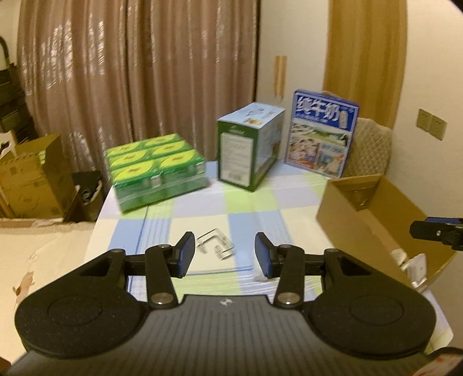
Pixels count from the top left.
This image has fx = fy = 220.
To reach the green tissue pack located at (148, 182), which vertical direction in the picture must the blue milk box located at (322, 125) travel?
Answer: Down
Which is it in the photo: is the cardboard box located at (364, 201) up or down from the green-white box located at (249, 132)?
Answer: Down
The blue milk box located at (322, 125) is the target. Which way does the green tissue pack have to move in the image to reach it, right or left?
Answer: Right
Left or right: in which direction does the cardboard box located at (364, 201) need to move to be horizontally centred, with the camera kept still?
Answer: Left
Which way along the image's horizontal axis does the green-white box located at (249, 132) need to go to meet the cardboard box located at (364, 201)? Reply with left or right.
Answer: Right
